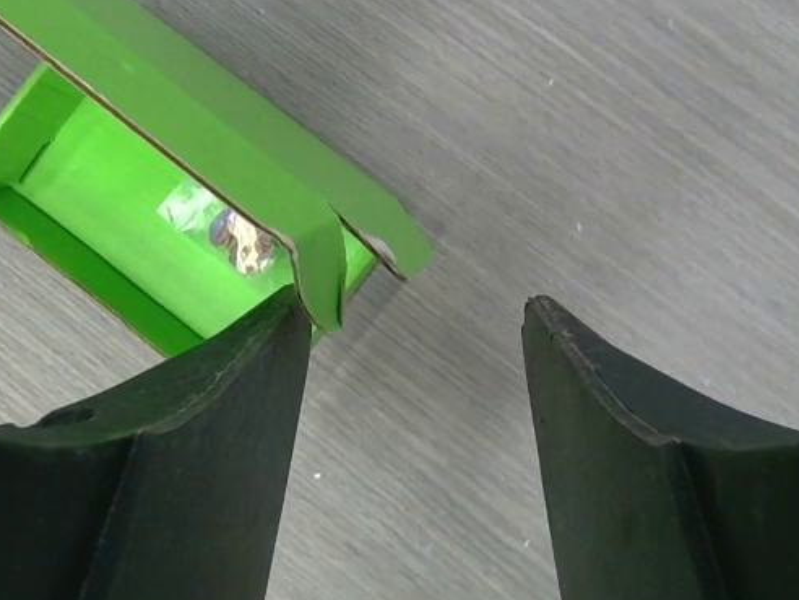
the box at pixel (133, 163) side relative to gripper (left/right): left
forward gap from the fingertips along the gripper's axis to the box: 0.082 metres
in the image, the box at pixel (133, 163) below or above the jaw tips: above
